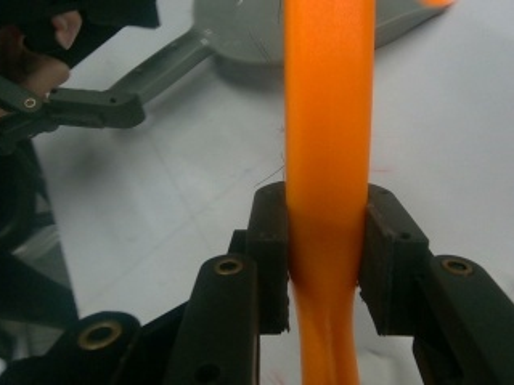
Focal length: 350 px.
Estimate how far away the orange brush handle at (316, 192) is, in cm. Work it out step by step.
Physical size ≈ 2.1 cm
Edge pixels: (285, 192), (367, 192)
Size in the image = 367 - 285 = 82 px
Depth = focal length · physical size / size in the image = 350 · 2.1 / 82 = 9.0 cm
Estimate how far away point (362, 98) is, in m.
0.084
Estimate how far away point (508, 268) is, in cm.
15.8
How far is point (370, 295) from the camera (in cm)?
8.6
